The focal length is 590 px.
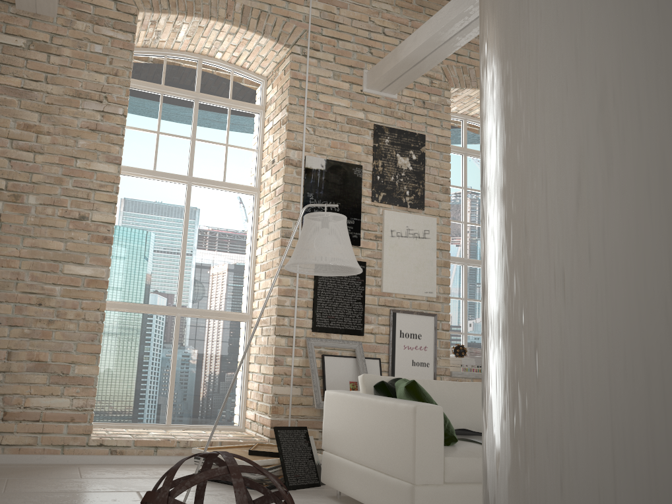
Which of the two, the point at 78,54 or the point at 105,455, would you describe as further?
the point at 78,54

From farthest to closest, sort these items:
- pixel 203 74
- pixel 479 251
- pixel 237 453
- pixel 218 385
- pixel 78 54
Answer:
1. pixel 479 251
2. pixel 203 74
3. pixel 218 385
4. pixel 78 54
5. pixel 237 453

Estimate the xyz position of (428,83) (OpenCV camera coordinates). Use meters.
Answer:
(0.93, -1.72, 6.18)

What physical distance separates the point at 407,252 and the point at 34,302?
3329 millimetres

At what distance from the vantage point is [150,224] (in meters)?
5.35

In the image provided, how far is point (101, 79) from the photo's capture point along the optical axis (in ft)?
15.3

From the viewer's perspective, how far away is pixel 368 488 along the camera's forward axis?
3.39 meters

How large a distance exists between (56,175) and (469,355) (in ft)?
14.5

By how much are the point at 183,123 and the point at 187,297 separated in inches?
67.6

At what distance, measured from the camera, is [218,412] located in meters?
5.39

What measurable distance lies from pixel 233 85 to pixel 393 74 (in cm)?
162

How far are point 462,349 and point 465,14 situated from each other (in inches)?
123

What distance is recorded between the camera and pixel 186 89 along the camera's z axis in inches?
225

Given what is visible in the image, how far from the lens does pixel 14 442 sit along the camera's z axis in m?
3.99

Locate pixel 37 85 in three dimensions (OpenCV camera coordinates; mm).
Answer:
(-2360, -1331, 4415)

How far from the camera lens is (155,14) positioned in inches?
196

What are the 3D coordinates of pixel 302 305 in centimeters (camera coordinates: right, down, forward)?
(-30, 47, 518)

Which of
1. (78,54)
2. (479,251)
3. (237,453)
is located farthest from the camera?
(479,251)

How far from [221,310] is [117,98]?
215cm

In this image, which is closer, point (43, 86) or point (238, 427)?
point (43, 86)

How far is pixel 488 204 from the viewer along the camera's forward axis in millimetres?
209

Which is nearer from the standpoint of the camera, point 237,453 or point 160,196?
point 237,453

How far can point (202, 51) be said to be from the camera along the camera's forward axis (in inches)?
226
